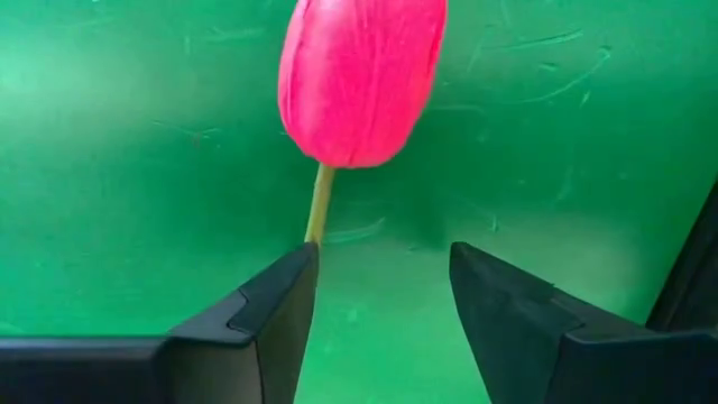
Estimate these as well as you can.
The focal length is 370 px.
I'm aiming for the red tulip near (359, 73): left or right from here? left
